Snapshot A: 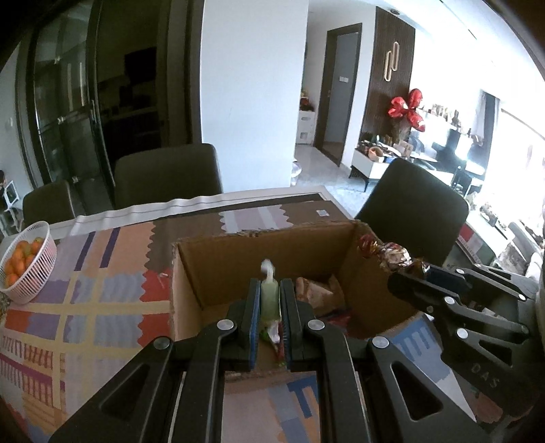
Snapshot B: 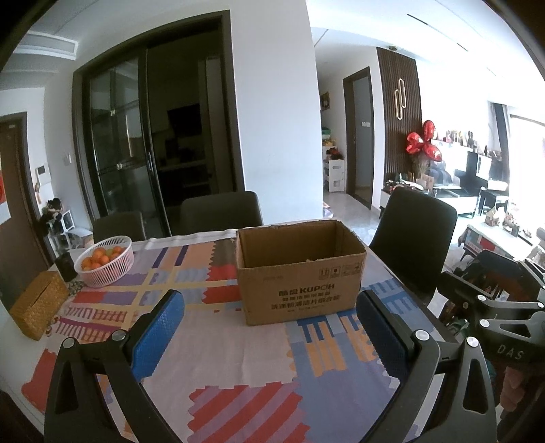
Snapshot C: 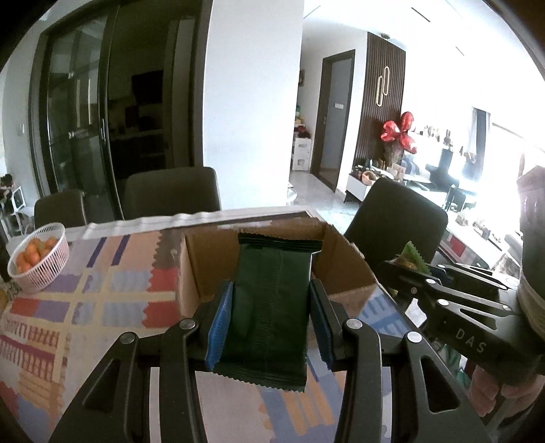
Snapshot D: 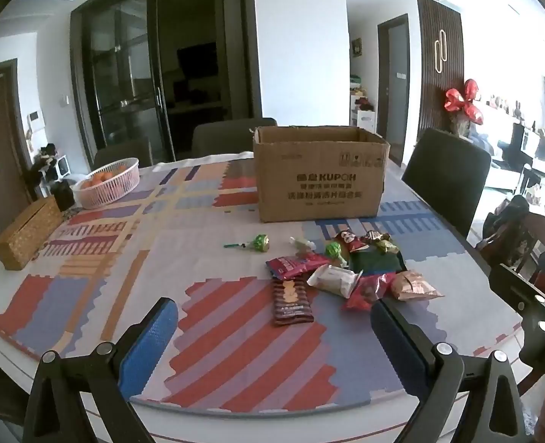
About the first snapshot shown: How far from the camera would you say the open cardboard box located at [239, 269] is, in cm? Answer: Looks like 25.8 centimetres.
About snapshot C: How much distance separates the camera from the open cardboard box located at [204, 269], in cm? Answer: That's 32.8 centimetres.
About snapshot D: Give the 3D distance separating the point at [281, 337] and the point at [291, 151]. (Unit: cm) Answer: Close to 26.7 centimetres.
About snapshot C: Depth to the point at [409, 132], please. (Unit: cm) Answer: I'd say 215.8 centimetres.
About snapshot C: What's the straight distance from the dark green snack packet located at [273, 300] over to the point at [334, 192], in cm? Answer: Approximately 302.8 centimetres.
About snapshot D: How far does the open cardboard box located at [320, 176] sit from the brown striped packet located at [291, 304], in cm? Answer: They're about 21.5 centimetres apart.
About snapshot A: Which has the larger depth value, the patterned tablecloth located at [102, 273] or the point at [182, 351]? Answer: Farther: the patterned tablecloth located at [102, 273]
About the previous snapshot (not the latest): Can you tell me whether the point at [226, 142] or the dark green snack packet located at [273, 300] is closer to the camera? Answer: The dark green snack packet located at [273, 300] is closer to the camera.
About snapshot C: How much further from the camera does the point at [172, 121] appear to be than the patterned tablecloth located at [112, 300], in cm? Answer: Around 92.3 centimetres, I think.
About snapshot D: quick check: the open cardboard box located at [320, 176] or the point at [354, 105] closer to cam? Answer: The open cardboard box located at [320, 176] is the nearer one.
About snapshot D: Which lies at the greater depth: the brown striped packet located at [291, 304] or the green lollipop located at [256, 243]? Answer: The green lollipop, it's more distant.
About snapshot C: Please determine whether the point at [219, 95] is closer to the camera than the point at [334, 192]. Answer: Yes
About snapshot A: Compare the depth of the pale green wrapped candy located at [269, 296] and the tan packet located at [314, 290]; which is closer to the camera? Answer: The closer one is the pale green wrapped candy.
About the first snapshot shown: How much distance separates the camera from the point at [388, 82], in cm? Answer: Around 167.0 centimetres.
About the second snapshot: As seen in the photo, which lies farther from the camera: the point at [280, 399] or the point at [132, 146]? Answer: Probably the point at [132, 146].
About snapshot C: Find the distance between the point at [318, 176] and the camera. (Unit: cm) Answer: It's about 350.2 centimetres away.
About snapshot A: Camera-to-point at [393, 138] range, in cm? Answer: I'd say 214.3 centimetres.
